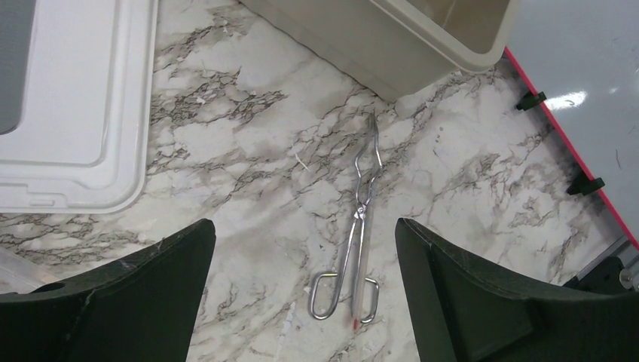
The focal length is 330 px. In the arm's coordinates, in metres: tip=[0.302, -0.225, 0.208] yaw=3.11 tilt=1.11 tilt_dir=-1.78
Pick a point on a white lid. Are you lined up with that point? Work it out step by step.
White lid: at (74, 148)
Going straight down, the gripper lands at: (251, 241)
Offset right in the picture ≈ -0.155 m
Offset up in the picture ≈ 0.076 m
Picture right, in the arm's axes = (cos(yaw), sin(yaw)) = (cos(3.11), sin(3.11)) = (-1.000, 0.032)
Picture up, in the arm's axes = (-sin(yaw), cos(yaw)) = (-0.032, -1.000)
Move = offset right * picture right + offset up * picture up = -0.155 * (-1.000, 0.032) + 0.076 * (-0.032, -1.000) = (0.153, -0.081) m
Target = tip + move = (0.302, -0.225) + (0.153, -0.081) = (0.455, -0.306) m
Distance to move = sqrt(0.153^2 + (-0.081)^2) = 0.173 m
Lined up (within 0.02 m)? 0.173 >= 0.02, so no
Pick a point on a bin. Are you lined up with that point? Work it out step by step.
Bin: at (395, 41)
Going straight down, the gripper lands at: (251, 241)
Offset right in the picture ≈ 0.105 m
Offset up in the picture ≈ 0.170 m
Picture right, in the arm's axes = (cos(yaw), sin(yaw)) = (cos(3.11), sin(3.11)) = (-1.000, 0.032)
Picture up, in the arm's axes = (-sin(yaw), cos(yaw)) = (-0.032, -1.000)
Move = offset right * picture right + offset up * picture up = 0.105 * (-1.000, 0.032) + 0.170 * (-0.032, -1.000) = (-0.110, -0.167) m
Target = tip + move = (0.302, -0.225) + (-0.110, -0.167) = (0.192, -0.392) m
Distance to move = sqrt((-0.110)^2 + (-0.167)^2) = 0.200 m
Lined up (within 0.02 m)? 0.200 >= 0.02, so no
